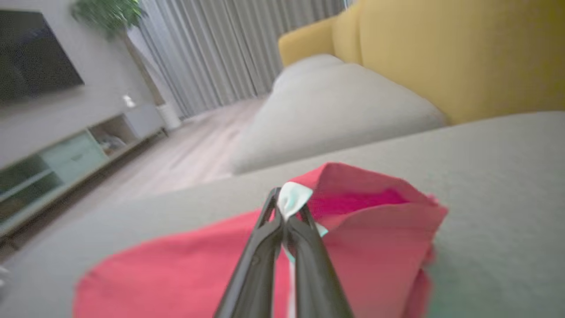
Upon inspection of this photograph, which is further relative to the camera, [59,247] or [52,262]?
[59,247]

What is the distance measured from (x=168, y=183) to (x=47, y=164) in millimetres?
1002

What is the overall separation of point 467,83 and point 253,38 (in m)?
3.377

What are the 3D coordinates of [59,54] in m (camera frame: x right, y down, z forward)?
(-2.157, -1.182, 1.979)

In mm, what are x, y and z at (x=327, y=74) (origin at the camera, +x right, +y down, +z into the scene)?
(222, -507, 1078)

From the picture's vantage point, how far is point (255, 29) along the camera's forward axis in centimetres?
309.5

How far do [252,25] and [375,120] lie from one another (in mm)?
3336

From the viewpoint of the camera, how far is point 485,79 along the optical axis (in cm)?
40.6

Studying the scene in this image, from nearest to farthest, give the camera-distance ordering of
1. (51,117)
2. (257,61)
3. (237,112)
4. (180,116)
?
(51,117)
(237,112)
(257,61)
(180,116)

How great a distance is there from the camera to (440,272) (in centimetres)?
15.2

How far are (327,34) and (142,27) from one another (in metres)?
2.833

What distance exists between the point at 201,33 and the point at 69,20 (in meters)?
1.534

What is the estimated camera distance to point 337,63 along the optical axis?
1509 millimetres

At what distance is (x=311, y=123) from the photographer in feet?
1.897

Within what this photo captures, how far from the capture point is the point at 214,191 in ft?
1.221

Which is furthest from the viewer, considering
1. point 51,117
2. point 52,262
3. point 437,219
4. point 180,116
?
point 180,116

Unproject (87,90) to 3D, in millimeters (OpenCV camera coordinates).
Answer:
(-2133, -944, 2297)

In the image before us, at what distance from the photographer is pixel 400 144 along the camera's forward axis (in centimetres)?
32.9

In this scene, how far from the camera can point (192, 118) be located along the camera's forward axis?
3.497 m

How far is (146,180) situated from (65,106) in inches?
53.37

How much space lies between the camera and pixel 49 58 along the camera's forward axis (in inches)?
74.40

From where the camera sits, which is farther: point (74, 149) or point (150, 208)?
point (74, 149)

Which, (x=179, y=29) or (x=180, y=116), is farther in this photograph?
(x=180, y=116)
